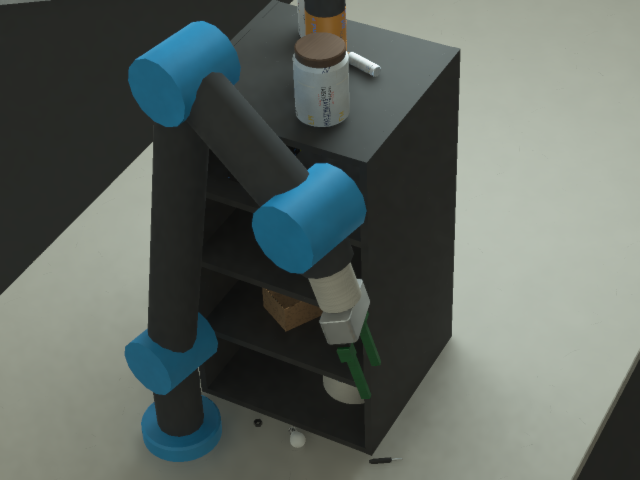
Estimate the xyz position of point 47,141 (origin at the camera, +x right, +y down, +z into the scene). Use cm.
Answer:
(-80.5, -29.1, 454.3)

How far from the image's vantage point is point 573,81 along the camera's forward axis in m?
3.322

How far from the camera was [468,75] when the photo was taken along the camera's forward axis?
335.3 cm

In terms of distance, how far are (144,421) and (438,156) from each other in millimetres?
665

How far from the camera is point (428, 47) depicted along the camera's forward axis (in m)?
2.348

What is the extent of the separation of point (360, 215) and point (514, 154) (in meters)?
1.210

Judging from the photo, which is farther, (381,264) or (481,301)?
(481,301)

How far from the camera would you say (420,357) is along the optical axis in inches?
102.83

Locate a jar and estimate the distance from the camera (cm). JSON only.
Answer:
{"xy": [321, 80], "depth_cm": 214.0}

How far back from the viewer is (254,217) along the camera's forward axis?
1.964 meters

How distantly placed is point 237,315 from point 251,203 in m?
0.311

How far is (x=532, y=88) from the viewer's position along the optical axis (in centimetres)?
330.8

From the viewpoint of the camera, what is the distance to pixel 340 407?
260.1 centimetres

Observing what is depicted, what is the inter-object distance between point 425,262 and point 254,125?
0.597 metres

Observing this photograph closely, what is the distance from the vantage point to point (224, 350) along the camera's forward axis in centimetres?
266.3

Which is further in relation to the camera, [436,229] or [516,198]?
[516,198]

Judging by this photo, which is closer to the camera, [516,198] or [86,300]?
[86,300]

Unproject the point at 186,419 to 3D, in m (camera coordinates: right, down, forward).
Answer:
(-0.218, 0.293, 2.509)
